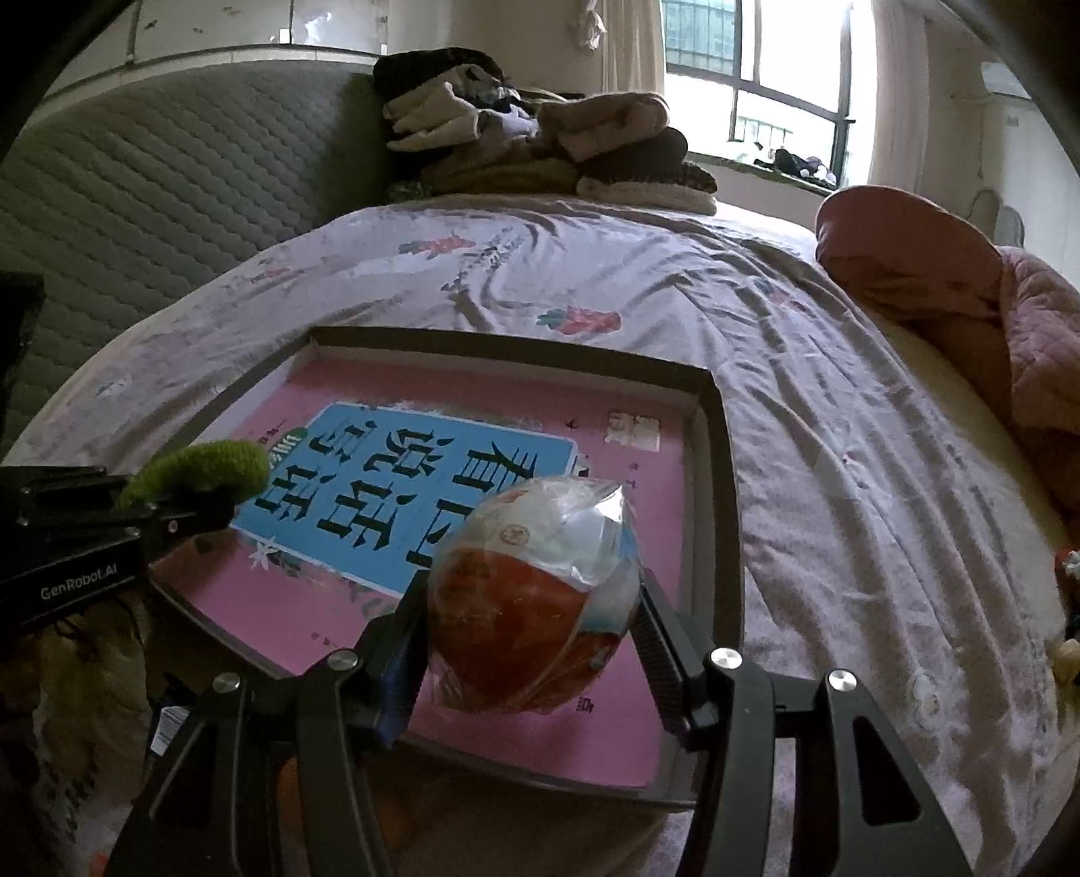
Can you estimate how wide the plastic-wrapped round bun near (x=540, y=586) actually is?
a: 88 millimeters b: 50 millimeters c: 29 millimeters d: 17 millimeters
b: 50 millimeters

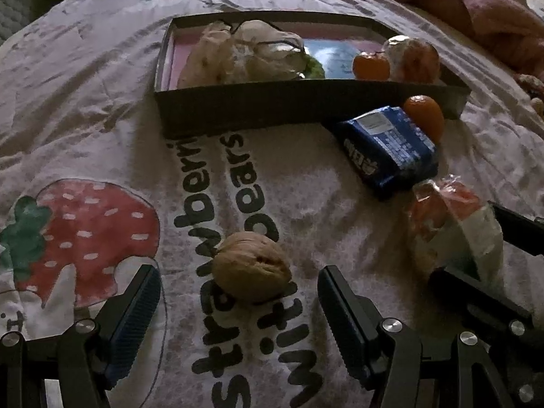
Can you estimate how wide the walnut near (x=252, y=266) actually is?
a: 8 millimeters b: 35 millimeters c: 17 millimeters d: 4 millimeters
b: 35 millimeters

